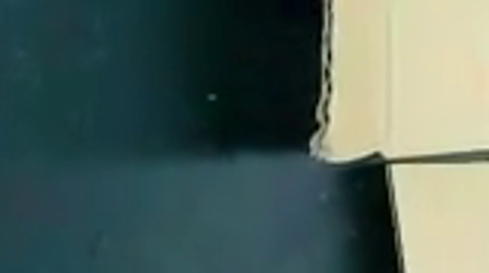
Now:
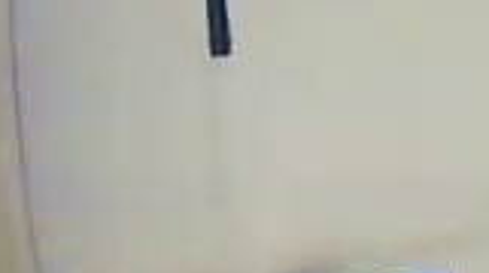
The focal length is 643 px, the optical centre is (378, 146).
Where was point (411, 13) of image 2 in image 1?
out of view
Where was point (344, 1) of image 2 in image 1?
out of view
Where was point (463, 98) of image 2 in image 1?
out of view
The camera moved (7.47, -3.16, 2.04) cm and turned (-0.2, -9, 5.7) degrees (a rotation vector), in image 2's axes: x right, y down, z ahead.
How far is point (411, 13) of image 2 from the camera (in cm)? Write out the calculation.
Match in image 1: out of view, so can't triangulate
Depth by eye ≈ 14.5 cm
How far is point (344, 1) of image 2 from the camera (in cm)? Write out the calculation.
Match in image 1: out of view, so can't triangulate
Depth by eye ≈ 13.5 cm
